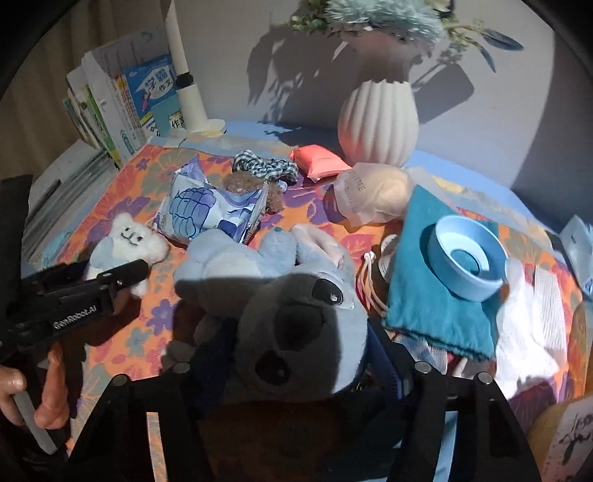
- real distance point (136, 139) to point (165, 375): 49.9cm
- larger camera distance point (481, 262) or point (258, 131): point (258, 131)
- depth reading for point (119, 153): 31.4cm
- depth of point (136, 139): 33.7cm
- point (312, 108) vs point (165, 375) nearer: point (165, 375)
